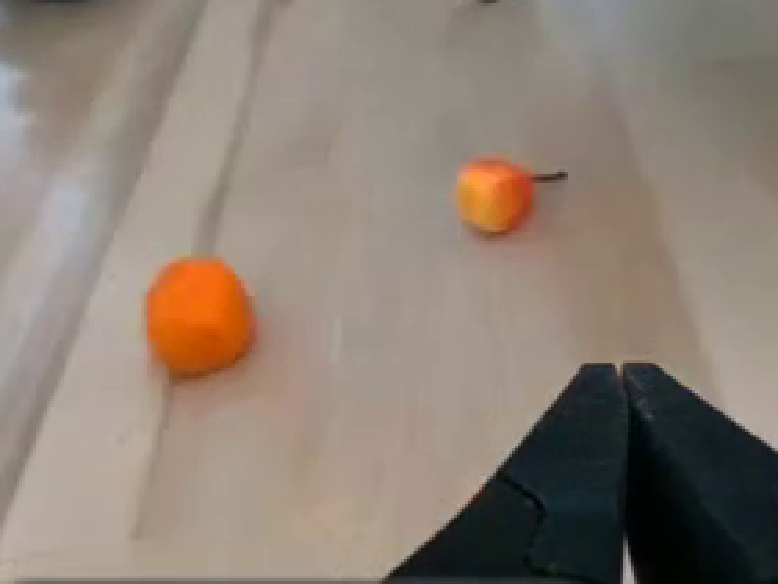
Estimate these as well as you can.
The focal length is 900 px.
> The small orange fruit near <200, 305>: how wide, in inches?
Around 1.4 inches across.
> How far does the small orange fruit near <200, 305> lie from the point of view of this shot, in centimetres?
Around 31.4 centimetres.
